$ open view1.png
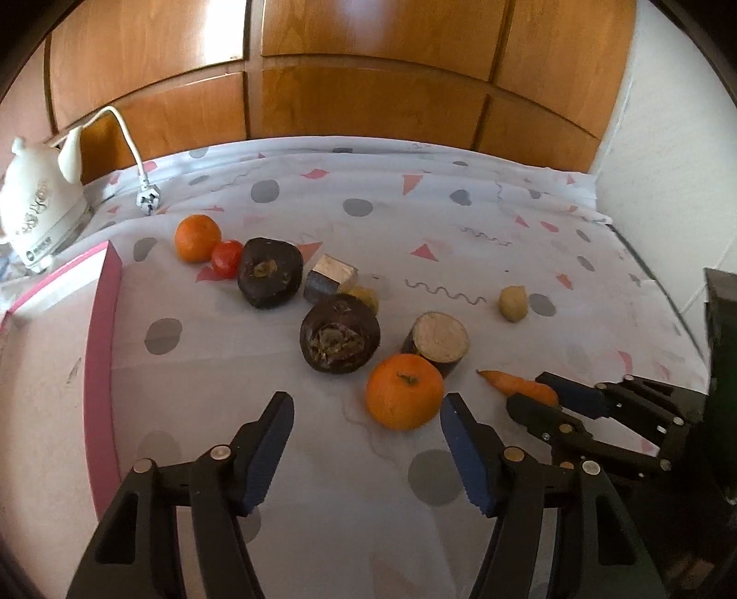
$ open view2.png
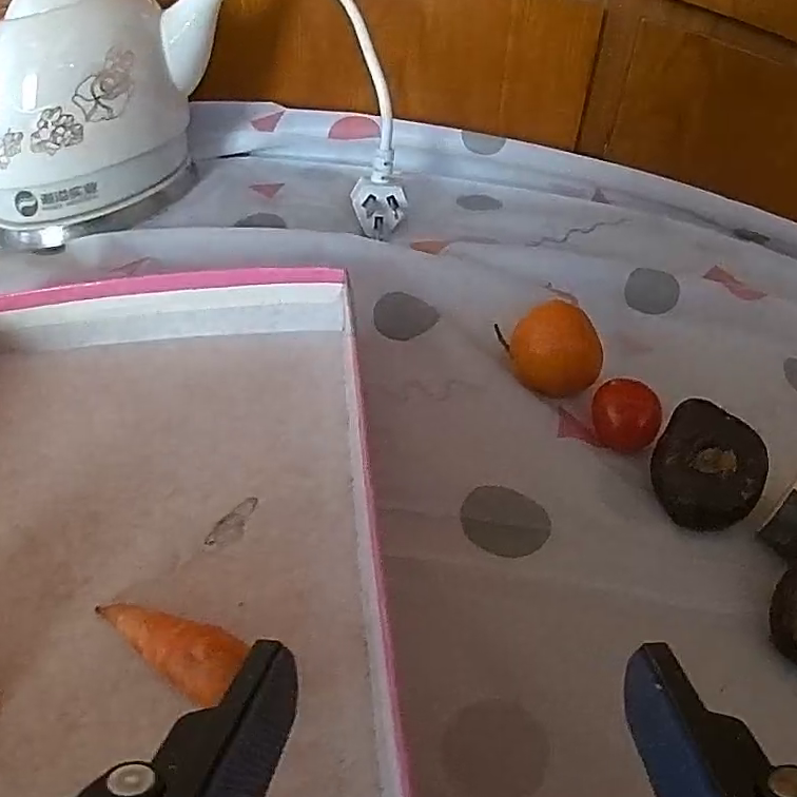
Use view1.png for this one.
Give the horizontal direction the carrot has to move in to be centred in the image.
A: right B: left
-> B
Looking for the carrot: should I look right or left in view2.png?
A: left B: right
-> A
